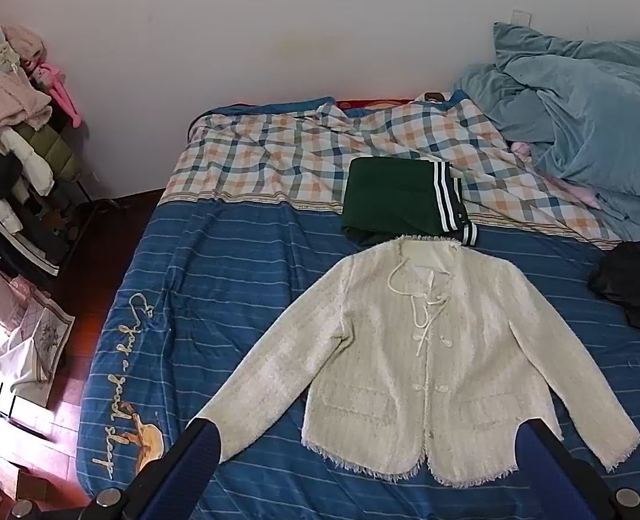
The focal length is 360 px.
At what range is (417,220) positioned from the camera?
836mm

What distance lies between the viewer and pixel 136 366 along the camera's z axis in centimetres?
75.8

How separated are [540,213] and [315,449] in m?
0.812

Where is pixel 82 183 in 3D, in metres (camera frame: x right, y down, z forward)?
(-1.428, -0.511, 1.797)

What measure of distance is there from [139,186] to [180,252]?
1172mm

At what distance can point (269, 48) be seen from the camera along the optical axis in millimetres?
1205

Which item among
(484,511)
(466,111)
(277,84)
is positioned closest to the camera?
(484,511)

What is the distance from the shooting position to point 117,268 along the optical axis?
1.626 m

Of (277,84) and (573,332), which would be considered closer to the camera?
(573,332)

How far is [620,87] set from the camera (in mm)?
633

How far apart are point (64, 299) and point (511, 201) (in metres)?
2.053

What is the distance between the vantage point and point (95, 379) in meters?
0.750

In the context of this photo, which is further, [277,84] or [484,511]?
[277,84]

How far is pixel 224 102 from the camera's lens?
4.646ft

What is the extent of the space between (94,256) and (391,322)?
1.730 meters

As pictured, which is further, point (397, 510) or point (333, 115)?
point (333, 115)

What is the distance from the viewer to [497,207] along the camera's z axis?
2.882 feet

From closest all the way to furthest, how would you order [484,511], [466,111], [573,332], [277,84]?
[484,511] < [573,332] < [466,111] < [277,84]

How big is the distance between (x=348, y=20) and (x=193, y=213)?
0.842 metres

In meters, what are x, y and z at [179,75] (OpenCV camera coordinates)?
(-0.609, -0.792, 1.310)

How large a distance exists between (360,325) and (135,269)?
65.0 cm

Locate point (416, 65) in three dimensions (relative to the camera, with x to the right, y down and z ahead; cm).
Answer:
(33.0, -74.0, 117.7)

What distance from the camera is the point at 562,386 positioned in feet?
1.893
